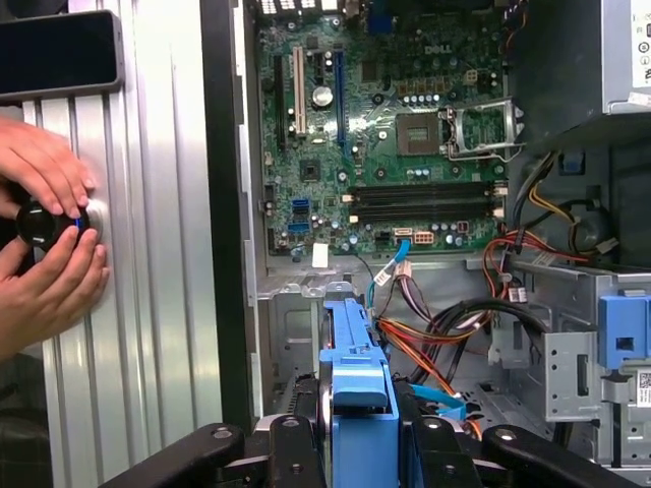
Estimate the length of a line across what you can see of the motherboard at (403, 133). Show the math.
True span: about 24.6 cm
Edge pixels: (262, 137), (514, 130)
Span in pixels = sqrt((514 - 262)^2 + (137 - 130)^2) = 252 px
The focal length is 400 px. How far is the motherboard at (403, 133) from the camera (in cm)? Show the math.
Distance from the camera = focal length * true span / span in pixels = 400 * 24.6 / 252 = 39.0 cm
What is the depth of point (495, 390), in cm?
42.0
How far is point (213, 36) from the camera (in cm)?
25.6
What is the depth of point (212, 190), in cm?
26.1
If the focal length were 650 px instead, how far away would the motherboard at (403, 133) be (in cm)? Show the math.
Distance from the camera = focal length * true span / span in pixels = 650 * 24.6 / 252 = 63.5 cm
